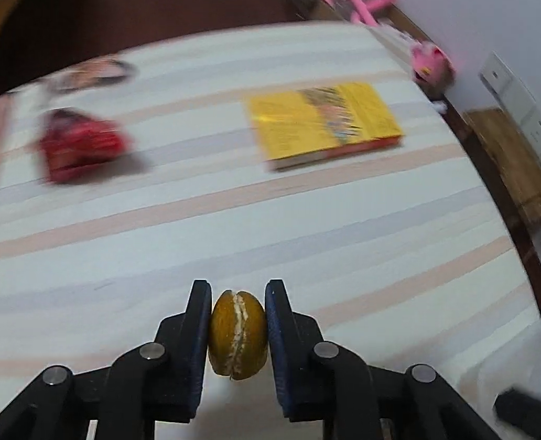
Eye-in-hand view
The range from the camera to the yellow paperback book located at (x=326, y=121) is 20.2 cm.
The distance from the camera to the crumpled red foil wrapper located at (x=79, y=146) comes out to 16.4 cm.
Pixel (x=159, y=25) lies at roughly 94.7 cm from the camera.
Out of pixel (x=259, y=88) and pixel (x=231, y=283), closest to the camera is pixel (x=231, y=283).
Comparing how far pixel (x=66, y=107) and pixel (x=441, y=335) are from the camera, the farther is pixel (x=66, y=107).
Looking through the camera, pixel (x=116, y=245) is about 16.7 cm away.
